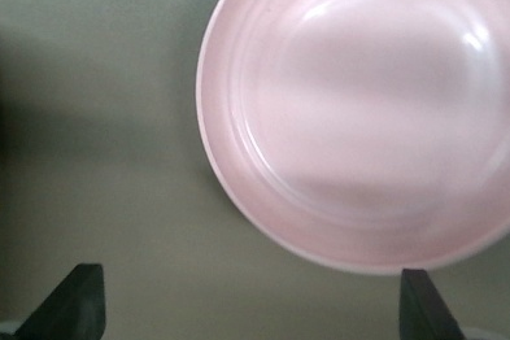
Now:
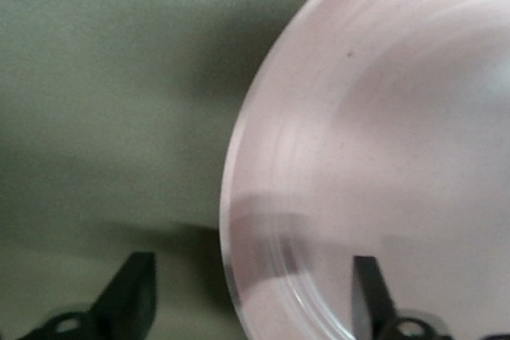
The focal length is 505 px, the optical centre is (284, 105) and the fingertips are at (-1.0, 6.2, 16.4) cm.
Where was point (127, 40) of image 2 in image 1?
[141, 13]
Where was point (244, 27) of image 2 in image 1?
out of view
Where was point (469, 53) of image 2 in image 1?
[339, 5]
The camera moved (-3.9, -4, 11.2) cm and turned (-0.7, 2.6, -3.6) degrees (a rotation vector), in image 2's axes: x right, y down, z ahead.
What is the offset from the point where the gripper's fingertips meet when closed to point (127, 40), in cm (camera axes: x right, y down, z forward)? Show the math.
Same point in image 1: (141, 13)
Lens distortion: too large to triangulate
Estimated depth ≈ 16.2 cm
Right of the camera = (x - centre x) * depth / focal length = (127 - 284) * 16.2 / 505 = -5.0 cm
Down from the camera = (y - centre y) * depth / focal length = (40 - 105) * 16.2 / 505 = -2.1 cm
From the fingertips = (right, down, depth) - fingertips = (-5.0, -2.1, 16.2) - (-1.0, 6.2, 16.4) = (-4.0, -8.3, -0.2) cm
Between the fingers? no
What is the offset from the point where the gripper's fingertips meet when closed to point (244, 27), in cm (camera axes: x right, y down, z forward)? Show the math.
Same point in image 1: out of view, so can't triangulate
Estimated depth ≈ 16.2 cm
Right of the camera = (x - centre x) * depth / focal length = (244 - 284) * 16.2 / 505 = -1.3 cm
Down from the camera = (y - centre y) * depth / focal length = (27 - 105) * 16.2 / 505 = -2.5 cm
From the fingertips = (right, down, depth) - fingertips = (-1.3, -2.5, 16.2) - (-1.0, 6.2, 16.4) = (-0.3, -8.7, -0.2) cm
Between the fingers? no
